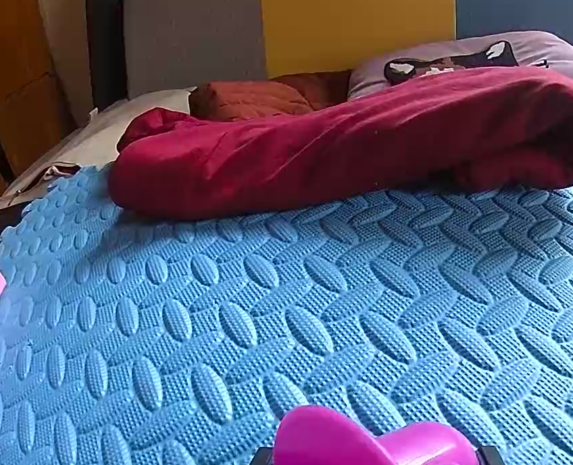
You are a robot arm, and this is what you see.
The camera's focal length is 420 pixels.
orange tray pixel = not in frame
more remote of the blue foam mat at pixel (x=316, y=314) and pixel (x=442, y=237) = pixel (x=442, y=237)
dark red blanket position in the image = (x=357, y=144)
